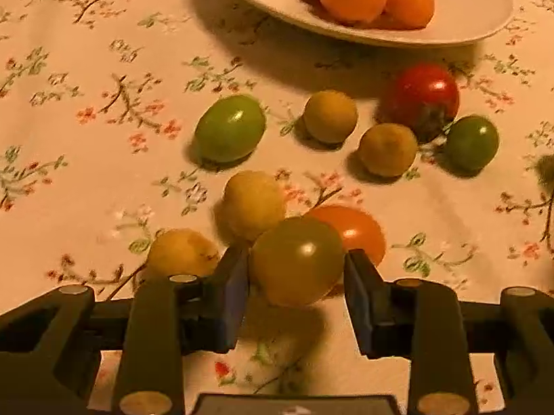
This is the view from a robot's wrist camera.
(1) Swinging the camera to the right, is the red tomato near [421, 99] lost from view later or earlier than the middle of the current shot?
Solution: later
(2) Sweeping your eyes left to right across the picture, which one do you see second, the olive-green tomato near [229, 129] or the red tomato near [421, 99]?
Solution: the red tomato
